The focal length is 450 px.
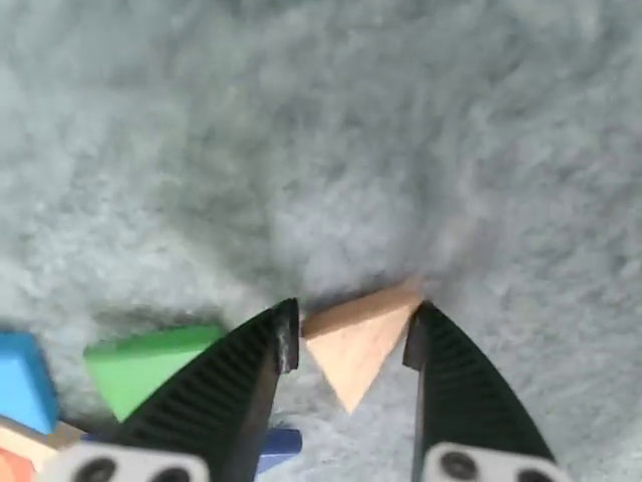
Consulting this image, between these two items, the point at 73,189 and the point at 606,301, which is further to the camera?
the point at 606,301

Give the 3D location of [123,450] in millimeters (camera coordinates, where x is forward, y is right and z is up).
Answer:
(73, -33, -34)

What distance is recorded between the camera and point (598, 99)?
92 millimetres

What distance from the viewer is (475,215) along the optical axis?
0.347 ft

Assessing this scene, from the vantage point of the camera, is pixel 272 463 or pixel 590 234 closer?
pixel 590 234

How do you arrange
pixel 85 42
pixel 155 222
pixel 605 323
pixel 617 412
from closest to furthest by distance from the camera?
pixel 85 42
pixel 155 222
pixel 605 323
pixel 617 412

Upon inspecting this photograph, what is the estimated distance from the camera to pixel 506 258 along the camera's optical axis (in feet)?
0.37

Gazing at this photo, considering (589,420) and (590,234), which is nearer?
(590,234)

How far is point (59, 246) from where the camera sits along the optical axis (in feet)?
0.35

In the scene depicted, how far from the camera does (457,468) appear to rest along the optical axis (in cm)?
7.2

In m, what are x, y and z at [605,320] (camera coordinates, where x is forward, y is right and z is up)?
(0.127, 0.077, -0.022)

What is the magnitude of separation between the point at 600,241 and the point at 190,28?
0.10 meters

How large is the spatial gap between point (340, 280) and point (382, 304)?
0.01 meters

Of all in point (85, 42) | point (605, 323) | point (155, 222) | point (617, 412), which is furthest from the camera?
point (617, 412)

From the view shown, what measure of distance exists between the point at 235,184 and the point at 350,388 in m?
0.07

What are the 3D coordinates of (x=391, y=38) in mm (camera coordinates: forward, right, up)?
(84, 11, 37)

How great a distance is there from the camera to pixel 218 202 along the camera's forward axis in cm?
10.1

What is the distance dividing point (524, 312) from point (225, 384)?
0.08 metres

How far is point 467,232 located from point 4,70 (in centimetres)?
10.1

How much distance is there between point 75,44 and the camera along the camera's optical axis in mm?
82

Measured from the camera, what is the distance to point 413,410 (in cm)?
14.7

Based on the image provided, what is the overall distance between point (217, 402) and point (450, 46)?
81mm

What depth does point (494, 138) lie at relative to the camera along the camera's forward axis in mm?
95
